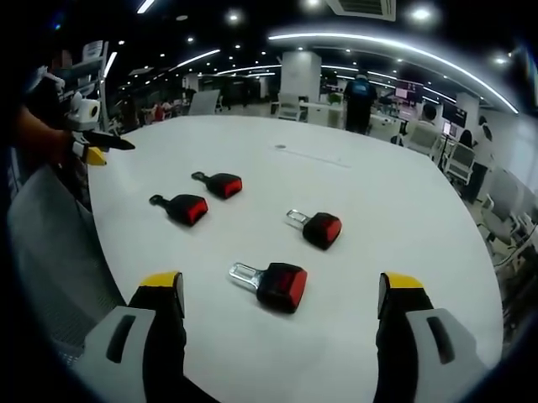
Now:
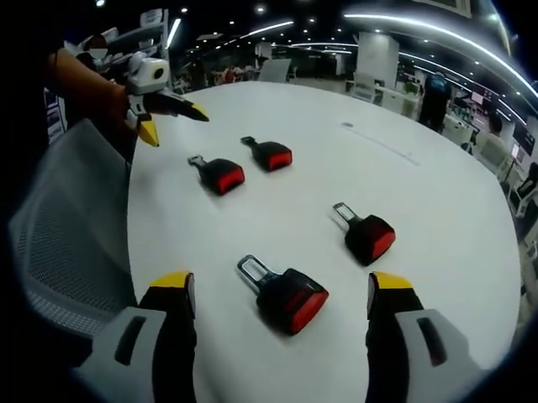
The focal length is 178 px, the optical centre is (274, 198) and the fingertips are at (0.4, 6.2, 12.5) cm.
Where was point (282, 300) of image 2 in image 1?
[275, 286]
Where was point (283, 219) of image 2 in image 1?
[250, 232]
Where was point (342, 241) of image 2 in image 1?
[301, 236]
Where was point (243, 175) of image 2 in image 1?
[206, 204]
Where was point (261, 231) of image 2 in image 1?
[236, 244]
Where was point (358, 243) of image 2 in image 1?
[314, 235]
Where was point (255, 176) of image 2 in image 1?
[215, 205]
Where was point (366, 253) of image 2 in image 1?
[322, 240]
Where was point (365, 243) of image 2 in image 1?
[319, 232]
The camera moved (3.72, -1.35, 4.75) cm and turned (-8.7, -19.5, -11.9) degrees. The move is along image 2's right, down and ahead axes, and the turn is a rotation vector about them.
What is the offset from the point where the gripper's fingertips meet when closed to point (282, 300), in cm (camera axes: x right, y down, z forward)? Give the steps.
Match in image 1: (275, 286)
Lens distortion: too large to triangulate
Depth ~ 12.1 cm
Right of the camera ~ 0.6 cm
Down from the camera ~ 7.9 cm
From the fingertips = (right, down, depth) - fingertips = (0.6, 7.9, 12.1) - (0.4, 6.2, 12.5) = (0.2, 1.7, -0.4) cm
Between the fingers? maybe
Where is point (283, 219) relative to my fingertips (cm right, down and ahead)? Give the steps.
Match in image 1: (250, 232)
Lens distortion: small
Without the rotation = (250, 232) rotated by (8.7, 19.5, 11.9) degrees = (307, 205)
Parallax in x = 307 - 283 = 24 px
Pixels from centre = 307 - 274 = 33 px
Depth = (focal length * move right - pixels from centre * move ahead) / parallax = (178 * 3.72 - 33 * 4.75) / 24 = (662.16 - 156.75) / 24 = 505.41 / 24 = 21.1 cm
Right of the camera = (x - centre x) * depth / focal length = (283 - 274) * 21.1 / 178 = 1.1 cm
Down from the camera = (y - centre y) * depth / focal length = (219 - 198) * 21.1 / 178 = 2.5 cm
From the fingertips = (right, down, depth) - fingertips = (1.1, 2.5, 21.1) - (0.4, 6.2, 12.5) = (0.7, -3.7, 8.6) cm
Between the fingers? no
